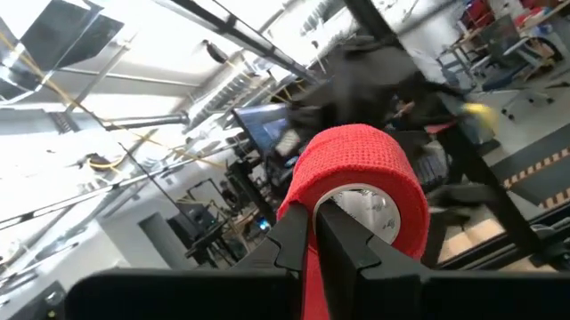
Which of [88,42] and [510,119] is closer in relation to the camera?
[88,42]

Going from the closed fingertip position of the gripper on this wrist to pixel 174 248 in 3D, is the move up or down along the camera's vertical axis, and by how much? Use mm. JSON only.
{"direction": "down", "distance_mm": 1440}

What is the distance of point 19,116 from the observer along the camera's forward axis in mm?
2632

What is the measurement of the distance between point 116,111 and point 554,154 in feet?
15.347

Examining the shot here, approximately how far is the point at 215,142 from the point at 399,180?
5159mm

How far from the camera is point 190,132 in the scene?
4.898 meters

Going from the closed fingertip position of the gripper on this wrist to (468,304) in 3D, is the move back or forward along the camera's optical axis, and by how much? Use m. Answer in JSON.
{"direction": "back", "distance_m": 0.074}

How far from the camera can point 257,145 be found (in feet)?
3.363

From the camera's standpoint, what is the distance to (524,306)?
3.5cm

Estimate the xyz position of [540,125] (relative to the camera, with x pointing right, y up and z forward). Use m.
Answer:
(2.531, 0.372, 2.859)

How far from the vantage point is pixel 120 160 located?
4356 mm

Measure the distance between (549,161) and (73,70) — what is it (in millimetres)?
4284

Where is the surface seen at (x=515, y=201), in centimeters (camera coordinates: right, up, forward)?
(168.8, -28.6, 211.6)

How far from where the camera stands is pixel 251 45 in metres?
2.823

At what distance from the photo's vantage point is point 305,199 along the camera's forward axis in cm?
10.1

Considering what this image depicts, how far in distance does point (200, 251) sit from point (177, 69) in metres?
2.589

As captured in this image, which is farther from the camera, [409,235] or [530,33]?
[530,33]

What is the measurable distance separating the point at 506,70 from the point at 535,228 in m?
4.061

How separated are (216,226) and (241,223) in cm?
37.2

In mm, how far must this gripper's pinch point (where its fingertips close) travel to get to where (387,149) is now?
37

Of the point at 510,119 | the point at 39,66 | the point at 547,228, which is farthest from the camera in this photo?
the point at 510,119

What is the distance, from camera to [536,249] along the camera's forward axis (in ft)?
1.785

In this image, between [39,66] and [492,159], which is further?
[492,159]

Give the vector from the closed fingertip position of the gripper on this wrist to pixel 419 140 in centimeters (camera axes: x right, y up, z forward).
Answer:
(9.6, 3.8, 12.3)

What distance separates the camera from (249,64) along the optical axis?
469.9 cm

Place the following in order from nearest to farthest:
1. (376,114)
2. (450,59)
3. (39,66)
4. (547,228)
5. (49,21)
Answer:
(376,114), (547,228), (49,21), (39,66), (450,59)

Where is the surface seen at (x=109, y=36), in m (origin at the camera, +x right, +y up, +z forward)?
(-1.245, 0.892, 2.004)
